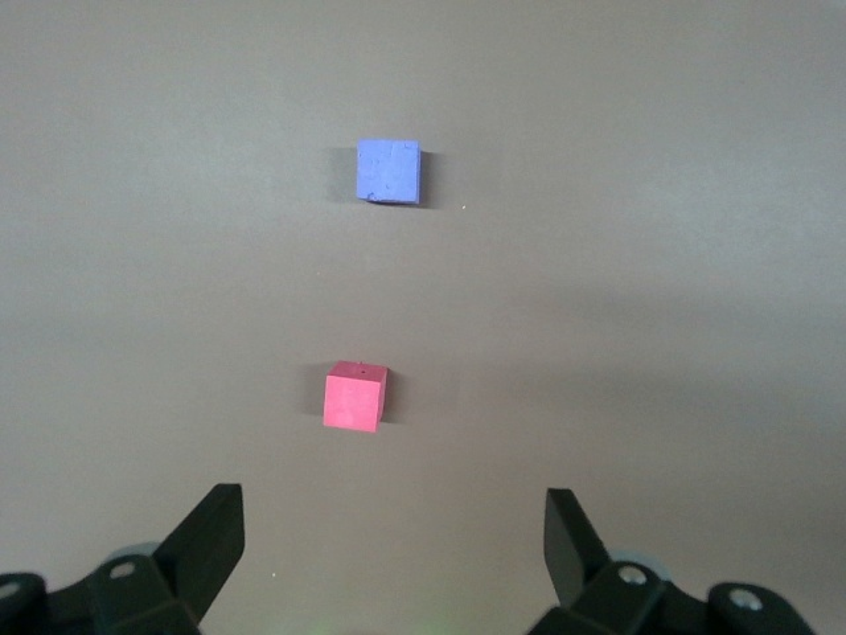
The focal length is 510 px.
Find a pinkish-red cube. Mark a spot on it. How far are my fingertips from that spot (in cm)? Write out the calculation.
Where the fingertips would meet: pixel (394, 517), depth ~ 16.4 cm
Pinkish-red cube: pixel (354, 394), depth ~ 56.1 cm
Forward = object depth - fingertip depth = 56.1 - 16.4 = 39.7 cm
Right of the fingertips ~ -6.9 cm
Down from the fingertips ~ 1.6 cm
Distance = sqrt(forward**2 + right**2 + down**2) = sqrt(39.7**2 + (-6.9)**2 + 1.6**2) = 40.3 cm
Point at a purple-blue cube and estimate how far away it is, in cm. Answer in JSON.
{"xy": [390, 171], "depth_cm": 51.6}
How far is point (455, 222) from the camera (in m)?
0.578
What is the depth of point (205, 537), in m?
0.124
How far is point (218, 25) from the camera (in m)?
0.550
